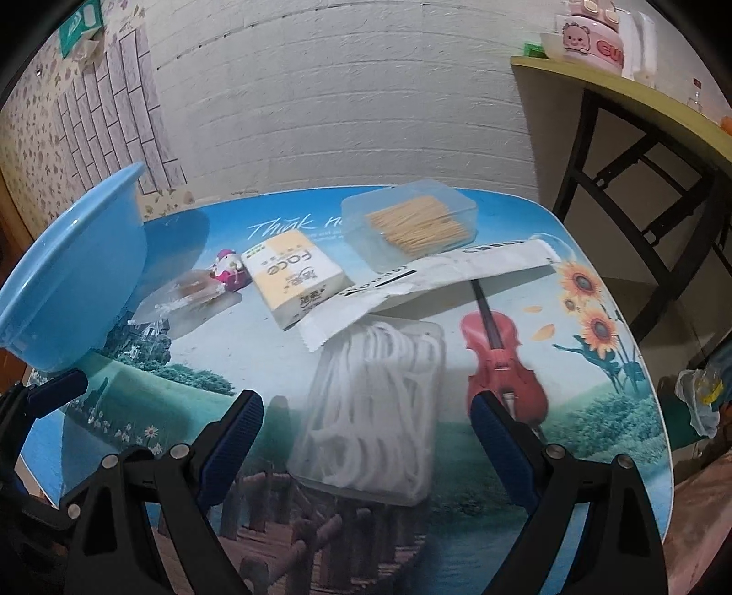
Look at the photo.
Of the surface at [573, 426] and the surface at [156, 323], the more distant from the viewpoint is the surface at [156, 323].
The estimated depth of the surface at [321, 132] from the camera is 57.4 cm.
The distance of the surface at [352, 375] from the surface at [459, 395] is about 5.5 cm.
